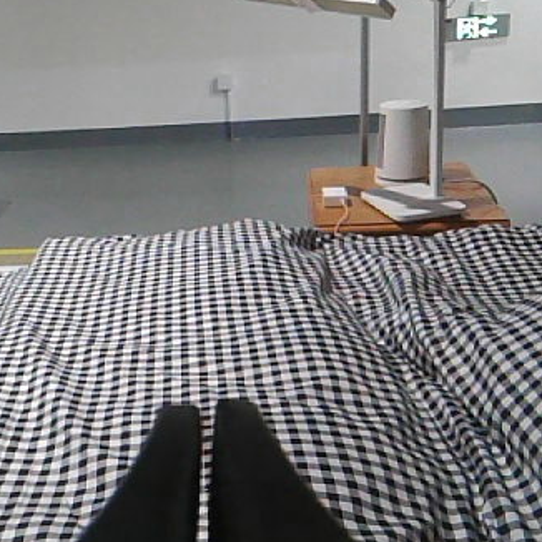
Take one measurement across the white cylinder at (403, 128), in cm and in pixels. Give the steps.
Actual size ≈ 18.4 cm
Edges: (403, 100), (403, 180)
Apparent size = 180 − 100 = 80 px
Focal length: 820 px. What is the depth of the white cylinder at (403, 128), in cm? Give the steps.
Distance from the camera = focal length × actual size / apparent size = 820 × 18.4 / 80 = 188.6 cm
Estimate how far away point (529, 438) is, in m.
0.79
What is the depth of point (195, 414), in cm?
10.9
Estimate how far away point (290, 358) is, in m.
0.97
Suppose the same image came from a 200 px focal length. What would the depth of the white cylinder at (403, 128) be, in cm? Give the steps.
Distance from the camera = focal length × actual size / apparent size = 200 × 18.4 / 80 = 46.0 cm
